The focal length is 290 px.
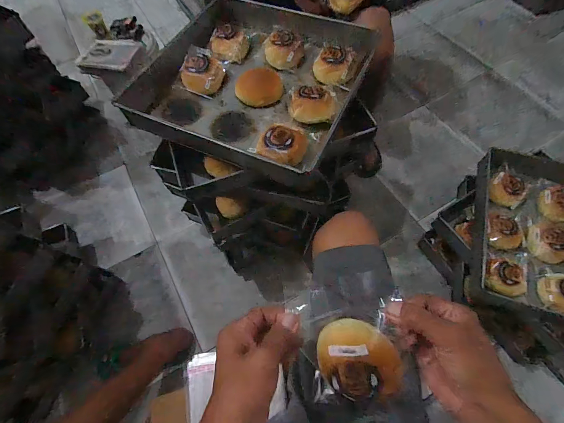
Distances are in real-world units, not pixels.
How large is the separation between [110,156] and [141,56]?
1.310 feet

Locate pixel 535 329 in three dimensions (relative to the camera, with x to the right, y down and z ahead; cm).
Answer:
(61.2, 28.4, 70.9)

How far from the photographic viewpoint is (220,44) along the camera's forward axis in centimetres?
67.3

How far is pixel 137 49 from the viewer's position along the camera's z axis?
1062 millimetres

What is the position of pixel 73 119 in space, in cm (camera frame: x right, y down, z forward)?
(-79.0, -34.8, 111.4)

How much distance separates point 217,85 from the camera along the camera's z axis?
0.642 meters

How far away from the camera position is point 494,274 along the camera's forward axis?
67.8 centimetres

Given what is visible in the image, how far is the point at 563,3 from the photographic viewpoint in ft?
4.836

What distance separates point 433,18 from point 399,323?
208.3 cm

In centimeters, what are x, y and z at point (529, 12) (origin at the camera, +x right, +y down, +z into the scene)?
(135.7, -109.0, 161.1)

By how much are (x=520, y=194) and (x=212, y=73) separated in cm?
81.7

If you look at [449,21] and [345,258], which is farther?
[449,21]

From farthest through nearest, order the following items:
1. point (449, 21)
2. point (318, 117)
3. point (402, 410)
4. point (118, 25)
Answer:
point (449, 21) > point (118, 25) > point (318, 117) > point (402, 410)

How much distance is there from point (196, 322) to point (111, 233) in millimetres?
445

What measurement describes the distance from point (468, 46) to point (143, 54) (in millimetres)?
1597

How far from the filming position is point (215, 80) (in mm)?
639

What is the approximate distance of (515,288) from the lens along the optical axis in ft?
2.188

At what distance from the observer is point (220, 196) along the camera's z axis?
0.727 metres

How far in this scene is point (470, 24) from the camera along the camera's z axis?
1569 mm

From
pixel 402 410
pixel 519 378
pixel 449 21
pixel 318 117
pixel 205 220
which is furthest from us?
pixel 449 21

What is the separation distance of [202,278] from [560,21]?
215.6 cm

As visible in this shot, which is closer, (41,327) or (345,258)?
(345,258)

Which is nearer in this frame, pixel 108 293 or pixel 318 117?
pixel 318 117
